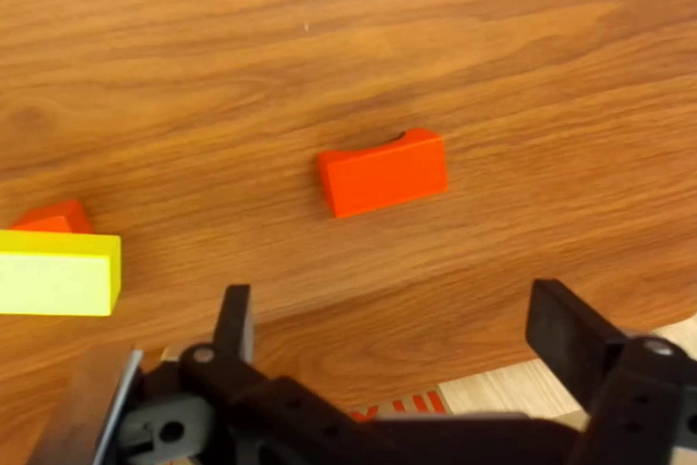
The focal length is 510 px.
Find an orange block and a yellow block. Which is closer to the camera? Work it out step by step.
Orange block: pixel (376, 177), depth ≈ 25.0 cm
Yellow block: pixel (31, 272), depth ≈ 21.4 cm
Comparison: 21.4 < 25.0
Closer: yellow block
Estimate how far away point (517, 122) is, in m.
0.283
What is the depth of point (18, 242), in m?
0.222
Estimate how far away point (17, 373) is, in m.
0.298
